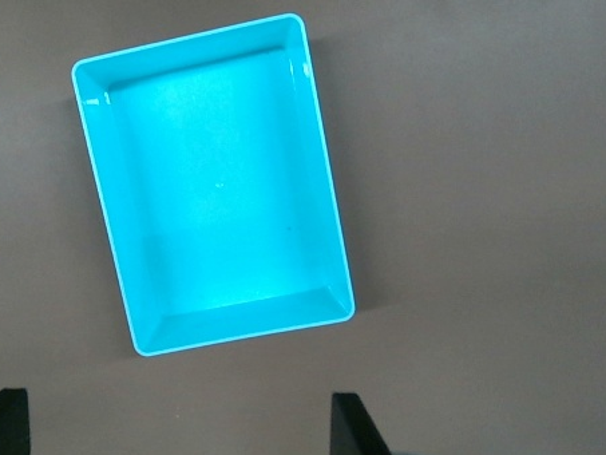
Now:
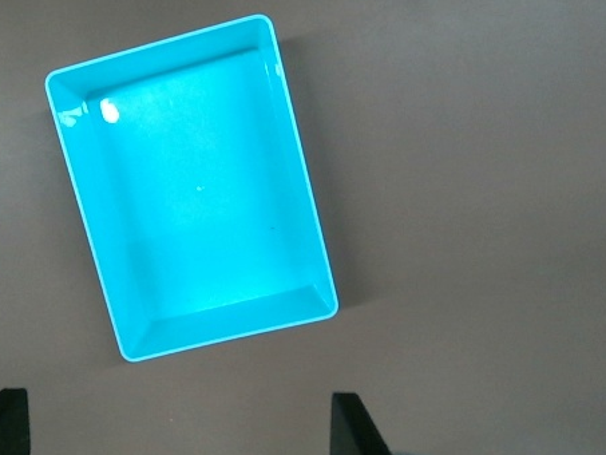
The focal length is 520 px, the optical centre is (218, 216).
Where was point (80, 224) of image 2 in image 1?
[97, 215]
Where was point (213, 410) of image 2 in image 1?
[221, 407]
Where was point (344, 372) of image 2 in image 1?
[353, 375]
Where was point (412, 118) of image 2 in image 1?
[435, 125]
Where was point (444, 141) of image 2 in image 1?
[465, 149]
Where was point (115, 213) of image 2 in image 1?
[133, 206]
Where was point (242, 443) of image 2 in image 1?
[248, 442]
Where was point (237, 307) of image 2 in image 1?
[251, 305]
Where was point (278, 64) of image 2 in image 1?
[308, 65]
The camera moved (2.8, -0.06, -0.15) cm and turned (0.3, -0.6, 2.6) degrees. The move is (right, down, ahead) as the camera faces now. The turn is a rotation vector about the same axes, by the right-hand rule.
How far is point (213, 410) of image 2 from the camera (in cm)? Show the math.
Same point in image 1: (221, 407)
Lens distortion: small
Without the rotation = (221, 407) rotated by (-0.3, 0.6, -2.6) degrees = (235, 410)
Disparity in x = 235 − 213 = 22 px
Pixels from centre = 235 − 218 = 17 px
Depth = (focal length × move right − pixels from centre × move ahead) ÷ disparity = (520 × 2.8 − 17 × (-0.15)) ÷ 22 = (1456 − (-2.55)) ÷ 22 = 1458.55 ÷ 22 = 66.3 cm
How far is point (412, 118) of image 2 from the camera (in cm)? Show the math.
Same point in image 1: (435, 125)
Lens distortion: small
Without the rotation = (435, 125) rotated by (-0.3, 0.6, -2.6) degrees = (437, 118)
Disparity in x = 437 − 412 = 25 px
Pixels from centre = 437 − 218 = 219 px
Depth = (focal length × move right − pixels from centre × move ahead) ÷ disparity = (520 × 2.8 − 219 × (-0.15)) ÷ 25 = (1456 − (-32.85)) ÷ 25 = 1488.85 ÷ 25 = 59.6 cm
